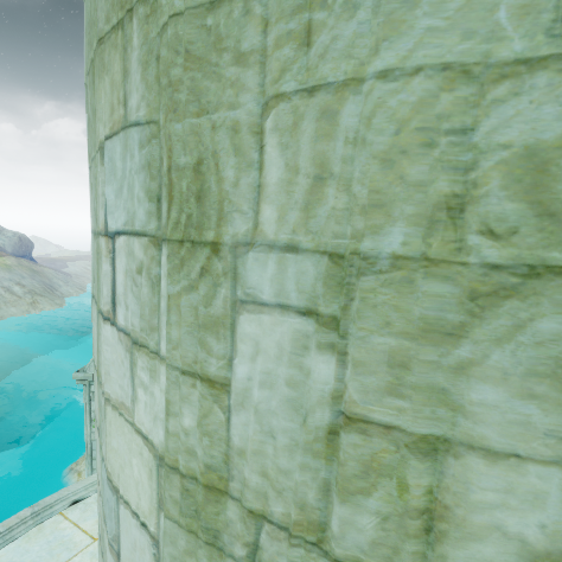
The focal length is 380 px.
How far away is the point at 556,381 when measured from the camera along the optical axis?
29.0 inches

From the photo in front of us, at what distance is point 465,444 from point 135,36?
1566 mm

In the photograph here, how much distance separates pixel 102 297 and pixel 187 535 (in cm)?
107

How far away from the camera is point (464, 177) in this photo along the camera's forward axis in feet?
2.54

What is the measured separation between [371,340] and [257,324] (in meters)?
0.33

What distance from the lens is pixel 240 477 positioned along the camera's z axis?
113 cm

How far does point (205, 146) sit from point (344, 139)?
44 centimetres

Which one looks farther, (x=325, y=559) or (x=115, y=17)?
(x=115, y=17)

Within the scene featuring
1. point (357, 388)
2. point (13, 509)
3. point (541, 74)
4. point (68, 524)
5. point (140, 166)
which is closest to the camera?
point (541, 74)

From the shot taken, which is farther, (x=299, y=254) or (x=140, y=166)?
(x=140, y=166)

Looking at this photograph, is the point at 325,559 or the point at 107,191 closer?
the point at 325,559

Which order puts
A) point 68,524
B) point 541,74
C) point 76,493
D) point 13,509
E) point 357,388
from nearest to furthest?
1. point 541,74
2. point 357,388
3. point 68,524
4. point 76,493
5. point 13,509

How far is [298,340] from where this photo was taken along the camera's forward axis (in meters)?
0.97

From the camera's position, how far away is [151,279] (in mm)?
1350

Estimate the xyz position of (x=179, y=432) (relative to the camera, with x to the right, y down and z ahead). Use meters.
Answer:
(-0.34, 0.51, 1.27)

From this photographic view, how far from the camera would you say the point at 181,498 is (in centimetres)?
128

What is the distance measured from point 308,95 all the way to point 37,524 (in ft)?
31.6

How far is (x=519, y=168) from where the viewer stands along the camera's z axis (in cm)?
73

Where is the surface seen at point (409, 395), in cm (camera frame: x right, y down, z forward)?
(29, 26, 84)

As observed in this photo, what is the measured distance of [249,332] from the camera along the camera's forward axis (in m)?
1.06

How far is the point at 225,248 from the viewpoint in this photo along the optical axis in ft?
3.57

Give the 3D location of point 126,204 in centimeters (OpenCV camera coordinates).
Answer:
(-59, -29, 147)

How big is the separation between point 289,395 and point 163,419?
590 mm
